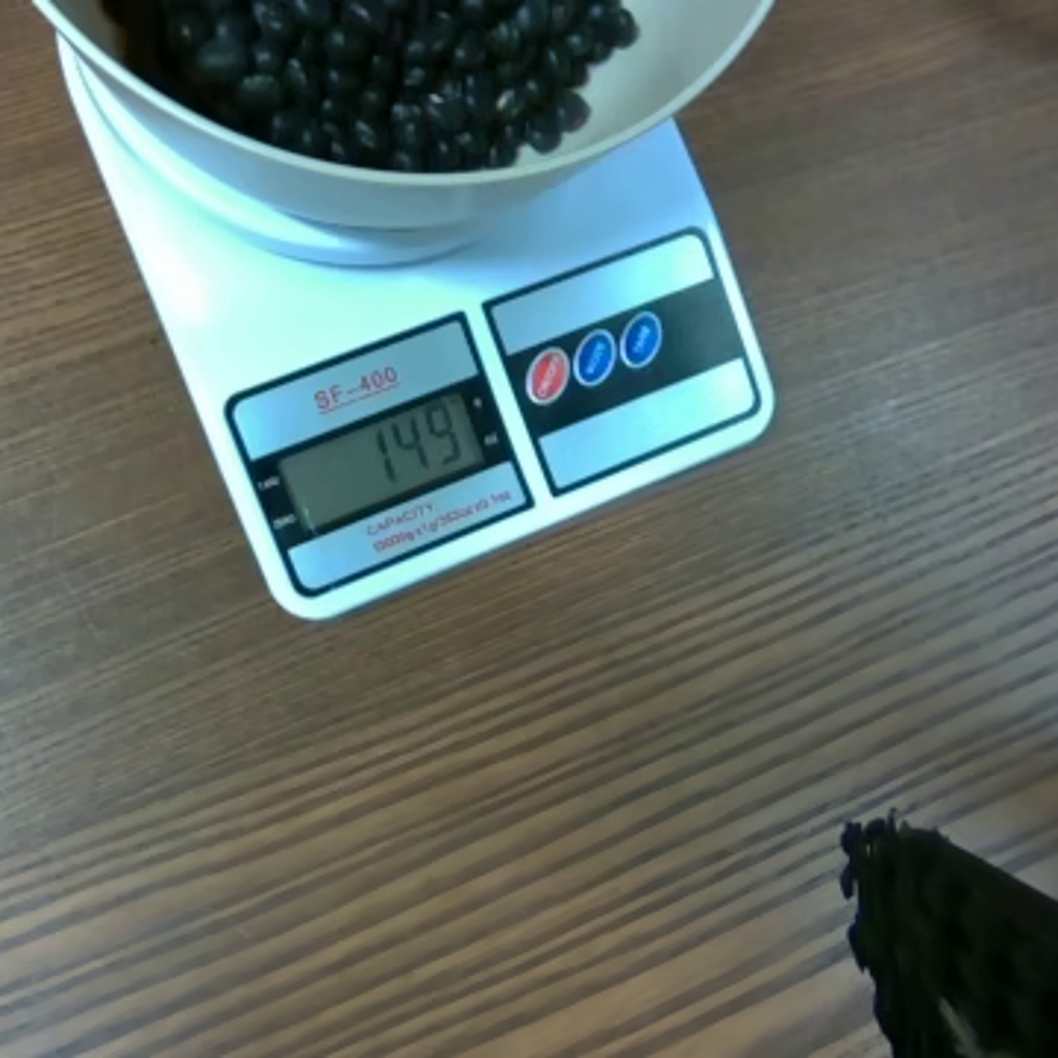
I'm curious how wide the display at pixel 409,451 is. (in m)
approx. 0.020 m
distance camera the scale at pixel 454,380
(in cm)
approx. 25.3 cm
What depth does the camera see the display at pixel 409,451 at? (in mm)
approx. 252 mm
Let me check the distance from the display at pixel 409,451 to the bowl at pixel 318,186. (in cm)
approx. 8.9 cm
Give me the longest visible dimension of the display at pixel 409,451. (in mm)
approx. 50 mm
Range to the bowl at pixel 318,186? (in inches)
approx. 6.9 in
